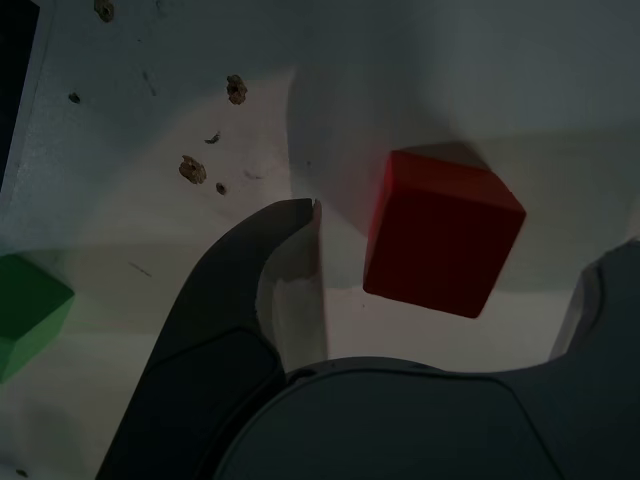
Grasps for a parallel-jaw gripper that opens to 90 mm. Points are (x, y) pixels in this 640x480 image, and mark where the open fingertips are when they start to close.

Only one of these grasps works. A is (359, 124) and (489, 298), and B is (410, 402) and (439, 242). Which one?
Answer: A

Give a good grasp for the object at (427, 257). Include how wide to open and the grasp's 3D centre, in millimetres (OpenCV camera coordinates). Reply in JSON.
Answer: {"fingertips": [[357, 130], [512, 279]], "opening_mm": 82, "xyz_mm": [45, -12, 142]}

